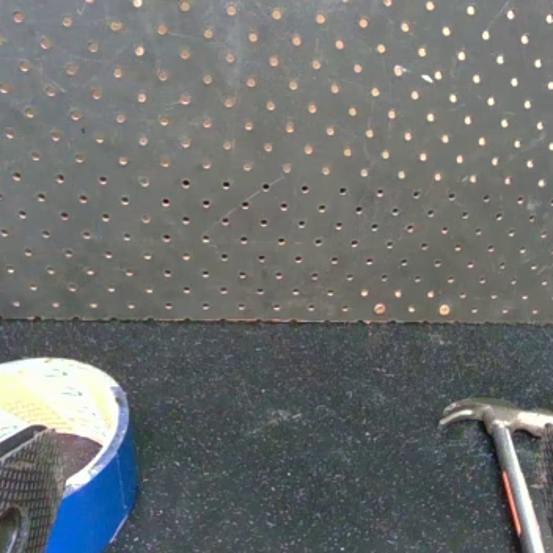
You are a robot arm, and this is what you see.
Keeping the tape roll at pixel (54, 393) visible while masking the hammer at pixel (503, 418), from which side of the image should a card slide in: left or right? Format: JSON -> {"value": "right"}
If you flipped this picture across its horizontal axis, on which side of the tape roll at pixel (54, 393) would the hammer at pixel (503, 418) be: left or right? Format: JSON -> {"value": "right"}
